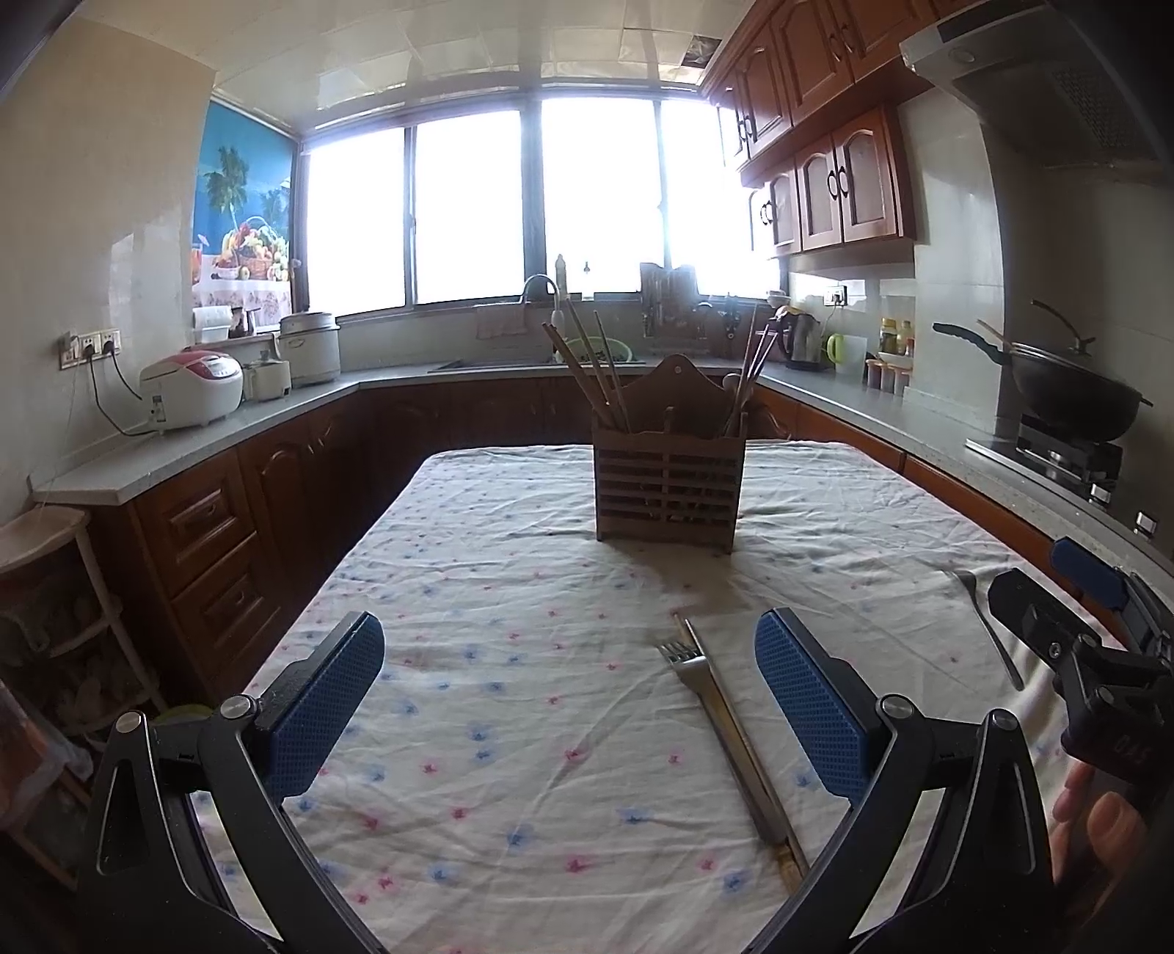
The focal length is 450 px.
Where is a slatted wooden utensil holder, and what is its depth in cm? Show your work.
Location: (670, 485)
Endpoints: (658, 541), (676, 356)
Size in pixels = √((676 - 658)² + (541 - 356)²) = 186 px
Actual size ≈ 19.1 cm
Depth = focal length · actual size / size in pixels = 450 · 19.1 / 186 = 46.2 cm
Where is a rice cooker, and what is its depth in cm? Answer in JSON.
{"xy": [312, 332], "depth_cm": 153.4}
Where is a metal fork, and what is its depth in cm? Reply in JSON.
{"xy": [690, 664], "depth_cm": 26.3}
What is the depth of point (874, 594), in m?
0.331
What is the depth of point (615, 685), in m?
0.273
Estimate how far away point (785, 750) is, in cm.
20.4
